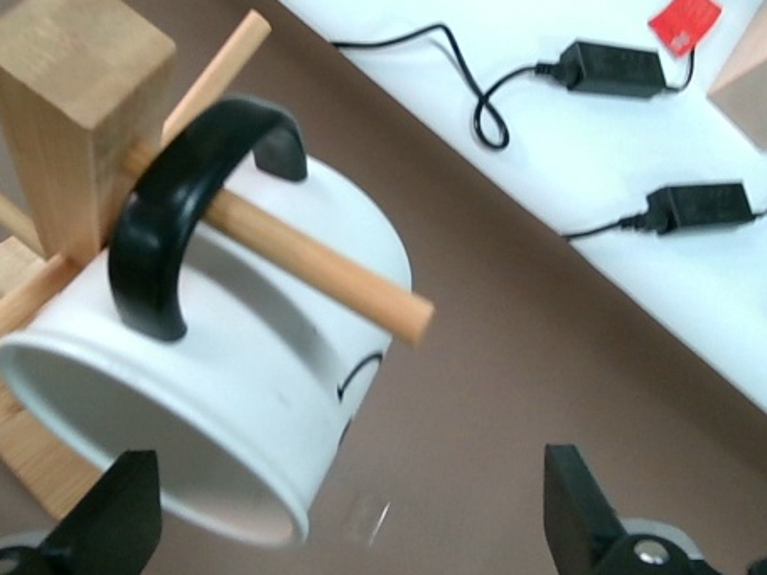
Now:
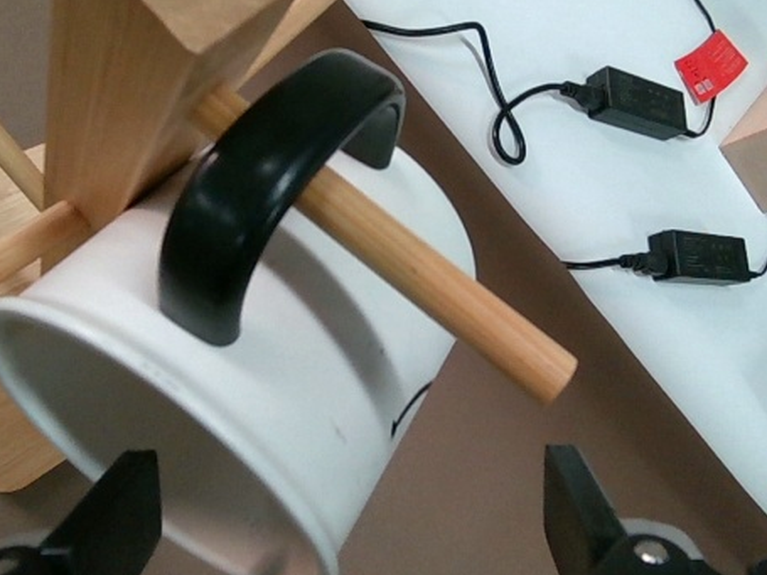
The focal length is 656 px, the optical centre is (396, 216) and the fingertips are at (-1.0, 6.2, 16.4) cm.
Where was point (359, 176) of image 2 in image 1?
[279, 190]
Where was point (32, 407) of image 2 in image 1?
[58, 426]
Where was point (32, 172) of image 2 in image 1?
[39, 236]
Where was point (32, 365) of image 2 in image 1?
[46, 388]
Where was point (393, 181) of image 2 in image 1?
[311, 189]
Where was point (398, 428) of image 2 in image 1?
[346, 394]
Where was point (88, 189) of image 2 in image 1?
[71, 241]
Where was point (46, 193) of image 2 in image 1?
[45, 250]
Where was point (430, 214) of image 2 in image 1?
[350, 212]
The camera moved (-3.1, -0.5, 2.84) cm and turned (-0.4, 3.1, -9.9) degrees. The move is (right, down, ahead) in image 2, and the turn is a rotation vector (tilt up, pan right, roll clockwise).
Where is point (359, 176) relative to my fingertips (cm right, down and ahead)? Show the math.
In image 1: (279, 190)
Lens distortion: small
Without the rotation = (279, 190) rotated by (0.4, -3.1, 9.9) degrees = (249, 162)
Disparity in x = 249 - 359 = -110 px
Pixels from centre = 249 - 396 = -147 px
Depth = (focal length * move right - pixels from centre * move ahead) / disparity = (656 * (-3.1) - (-147) * 2.84) / (-110) = (-2033.6 - (-417.48)) / (-110) = -1616.12 / (-110) = 14.7 cm
Right of the camera = (x - centre x) * depth / focal length = (359 - 396) * 14.7 / 656 = -0.8 cm
Down from the camera = (y - centre y) * depth / focal length = (176 - 216) * 14.7 / 656 = -0.9 cm
Offset = (right, down, depth) - fingertips = (-0.8, -0.9, 14.7) - (-1.0, 6.2, 16.4) = (0.2, -7.1, -1.7) cm
If I closed now, would that point be between the fingertips? no
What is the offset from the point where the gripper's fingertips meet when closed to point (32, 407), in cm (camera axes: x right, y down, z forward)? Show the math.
In image 1: (58, 426)
Lens distortion: small
Without the rotation = (58, 426) rotated by (0.4, -3.1, 9.9) degrees = (-19, 361)
Disparity in x = -19 - 32 = -51 px
Pixels from centre = -19 - 396 = -415 px
Depth = (focal length * move right - pixels from centre * move ahead) / disparity = (656 * (-3.1) - (-415) * 2.84) / (-51) = (-2033.6 - (-1178.6)) / (-51) = -855 / (-51) = 16.8 cm
Right of the camera = (x - centre x) * depth / focal length = (32 - 396) * 16.8 / 656 = -9.3 cm
Down from the camera = (y - centre y) * depth / focal length = (407 - 216) * 16.8 / 656 = 4.9 cm
Offset = (right, down, depth) - fingertips = (-9.3, 4.9, 16.8) - (-1.0, 6.2, 16.4) = (-8.3, -1.3, 0.4) cm
If I closed now, would that point be between the fingertips? no
